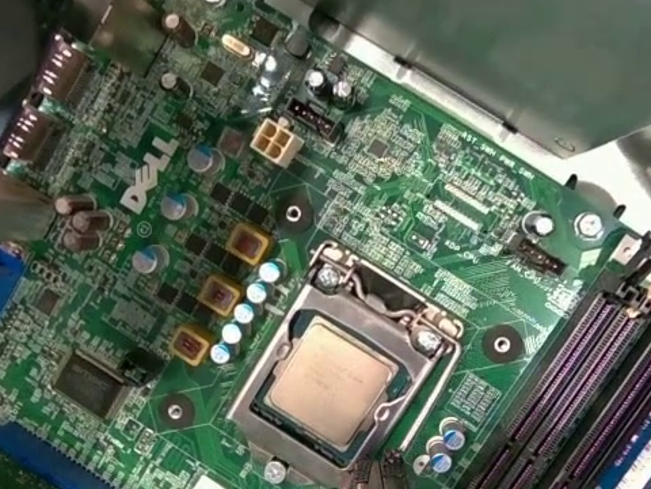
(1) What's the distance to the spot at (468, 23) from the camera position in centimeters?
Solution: Measured from the camera, the spot at (468, 23) is 12.0 cm away.
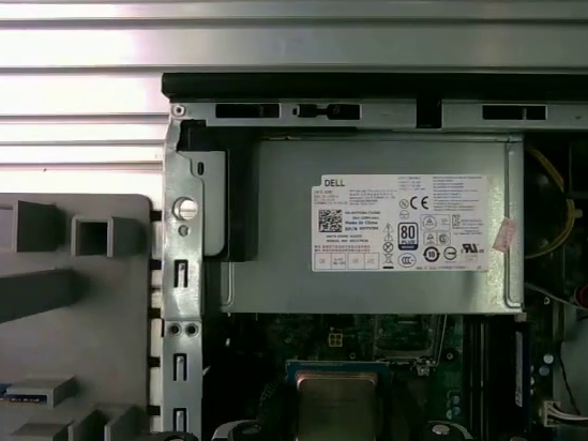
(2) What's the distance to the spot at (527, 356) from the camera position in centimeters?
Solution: Measured from the camera, the spot at (527, 356) is 28.5 cm away.
